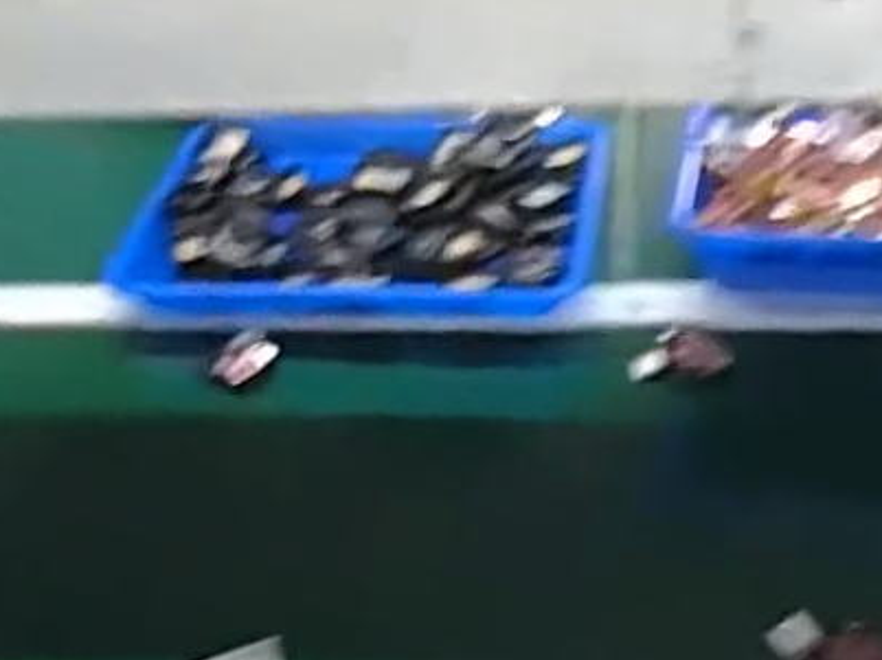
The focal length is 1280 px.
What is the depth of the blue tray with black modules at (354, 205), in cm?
93.0
